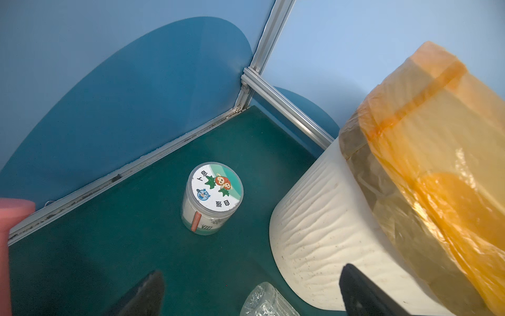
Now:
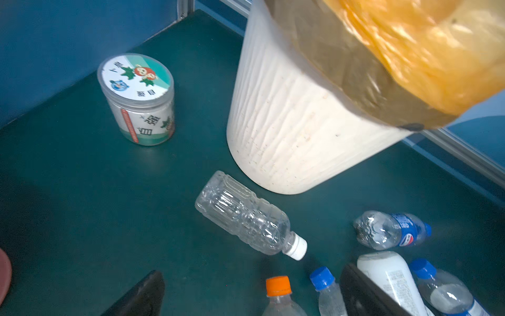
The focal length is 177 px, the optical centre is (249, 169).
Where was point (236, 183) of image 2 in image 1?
[284, 302]
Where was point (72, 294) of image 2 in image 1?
out of view
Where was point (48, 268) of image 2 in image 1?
out of view
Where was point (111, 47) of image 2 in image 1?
[183, 130]
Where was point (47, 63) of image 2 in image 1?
[136, 145]
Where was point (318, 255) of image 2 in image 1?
out of view
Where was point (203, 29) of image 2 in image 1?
[255, 120]
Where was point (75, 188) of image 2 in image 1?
[131, 277]
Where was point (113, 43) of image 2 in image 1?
[185, 127]
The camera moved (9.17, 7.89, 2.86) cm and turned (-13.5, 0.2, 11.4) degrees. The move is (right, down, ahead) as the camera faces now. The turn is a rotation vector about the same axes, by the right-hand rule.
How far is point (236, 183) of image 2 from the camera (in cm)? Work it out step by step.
Same point in image 1: (284, 302)
Lens distortion: small, but non-square pixels can throw off triangulation
Estimated depth ≈ 24.1 cm
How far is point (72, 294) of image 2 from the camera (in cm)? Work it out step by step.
Same point in image 1: out of view, so can't triangulate
Estimated depth ≈ 18.4 cm
